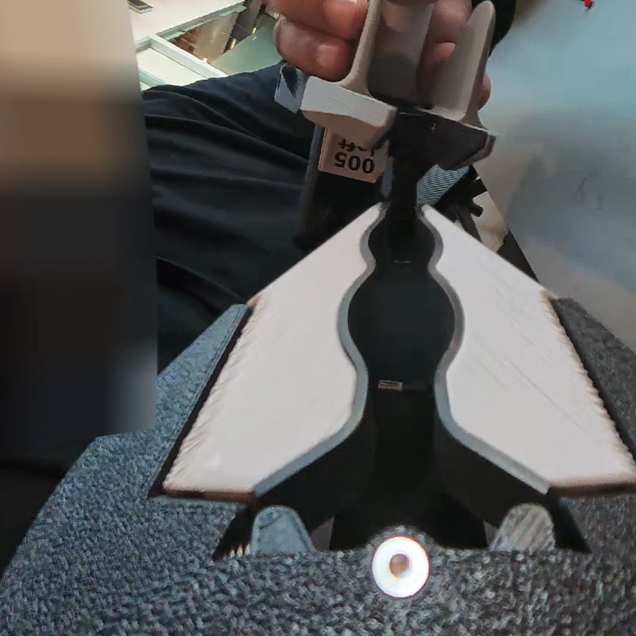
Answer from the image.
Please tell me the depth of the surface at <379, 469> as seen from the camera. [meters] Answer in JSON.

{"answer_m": 0.295}

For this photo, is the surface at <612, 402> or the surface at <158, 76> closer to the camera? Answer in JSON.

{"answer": "surface at <612, 402>"}

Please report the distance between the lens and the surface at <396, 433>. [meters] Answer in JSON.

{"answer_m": 0.302}

